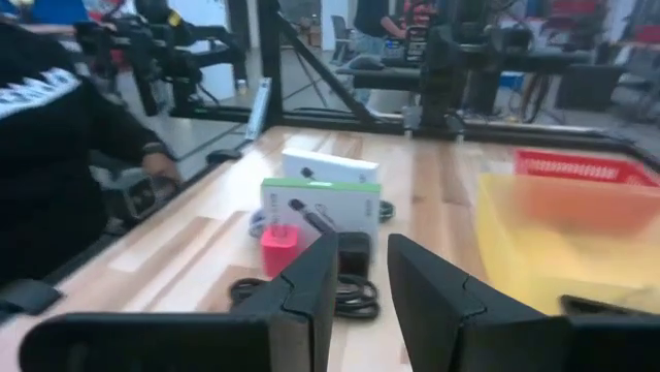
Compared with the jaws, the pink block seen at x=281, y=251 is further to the left in the image.
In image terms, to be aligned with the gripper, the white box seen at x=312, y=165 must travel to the right.
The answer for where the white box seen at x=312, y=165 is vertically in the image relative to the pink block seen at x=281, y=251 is up.
